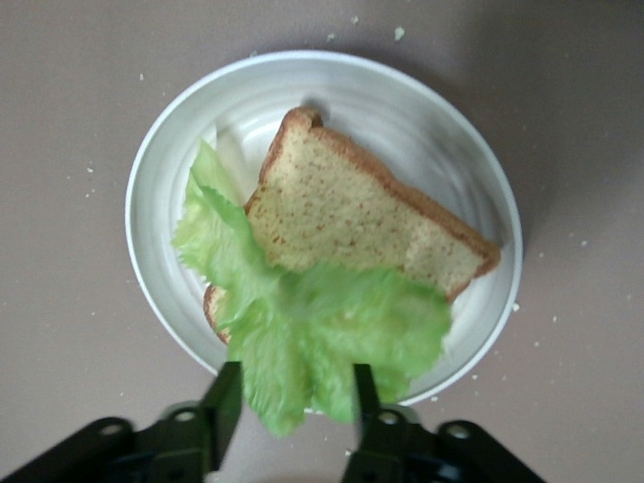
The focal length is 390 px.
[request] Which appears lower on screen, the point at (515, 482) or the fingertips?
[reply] the point at (515, 482)
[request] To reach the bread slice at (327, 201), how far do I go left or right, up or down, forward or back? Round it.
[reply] right by 1 cm, up by 8 cm, forward by 3 cm
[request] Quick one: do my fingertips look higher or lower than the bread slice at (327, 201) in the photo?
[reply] lower
